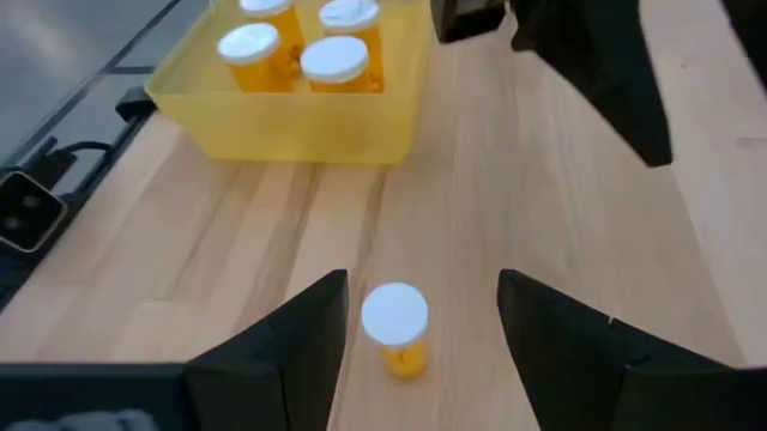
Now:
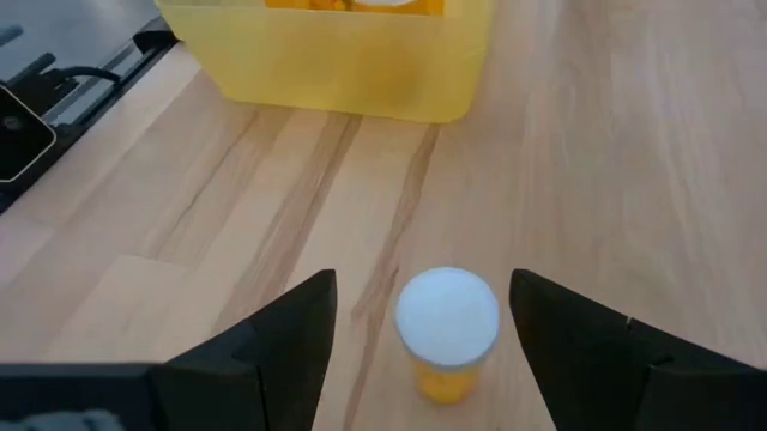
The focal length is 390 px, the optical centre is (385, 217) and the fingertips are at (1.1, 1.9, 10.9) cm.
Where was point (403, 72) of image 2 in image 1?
[356, 132]
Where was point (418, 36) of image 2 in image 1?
[365, 108]
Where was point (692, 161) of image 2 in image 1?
[577, 177]
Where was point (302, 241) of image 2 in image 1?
[290, 270]
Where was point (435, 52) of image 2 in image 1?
[378, 117]
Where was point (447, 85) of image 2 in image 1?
[390, 138]
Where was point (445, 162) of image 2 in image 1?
[394, 195]
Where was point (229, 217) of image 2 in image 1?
[228, 258]
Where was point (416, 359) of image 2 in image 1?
[381, 344]
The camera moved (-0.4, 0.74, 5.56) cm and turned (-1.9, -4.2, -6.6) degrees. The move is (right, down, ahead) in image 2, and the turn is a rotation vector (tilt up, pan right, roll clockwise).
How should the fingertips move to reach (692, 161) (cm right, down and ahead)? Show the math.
In image 1: (577, 177)
Lens distortion: small
With the camera's turn undone = (577, 177) rotated by (1.9, 4.2, 6.6) degrees = (619, 187)
Disparity in x = 619 - 692 = -73 px
Pixels from centre = 619 - 385 = 234 px
Depth = (focal length × move right - pixels from centre × move ahead) / disparity = (390 × (-0.4) - 234 × 5.56) / (-73) = (-156 - 1301.04) / (-73) = -1457.04 / (-73) = 20.0 cm
Right of the camera ≈ 15.9 cm
Down from the camera ≈ -2.9 cm
From the fingertips = (right, down, depth) - fingertips = (15.9, -2.9, 20.0) - (1.1, 1.9, 10.9) = (14.8, -4.8, 9.1) cm
Between the fingers? no
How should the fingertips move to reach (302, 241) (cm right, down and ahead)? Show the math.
In image 1: (290, 270)
Lens distortion: small
With the camera's turn undone = (290, 270) rotated by (1.9, 4.2, 6.6) degrees = (315, 247)
Disparity in x = 315 - 302 = 13 px
Pixels from centre = 315 - 385 = -70 px
Depth = (focal length × move right - pixels from centre × move ahead) / disparity = (390 × (-0.4) - (-70) × 5.56) / 13 = (-156 - (-389.2)) / 13 = 233.2 / 13 = 17.9 cm
Right of the camera = (x - centre x) × depth / focal length = (302 - 385) × 17.9 / 390 = -3.8 cm
Down from the camera = (y - centre y) × depth / focal length = (241 - 217) × 17.9 / 390 = 1.1 cm
From the fingertips = (right, down, depth) - fingertips = (-3.8, 1.1, 17.9) - (1.1, 1.9, 10.9) = (-4.9, -0.8, 7.0) cm
Between the fingers? no
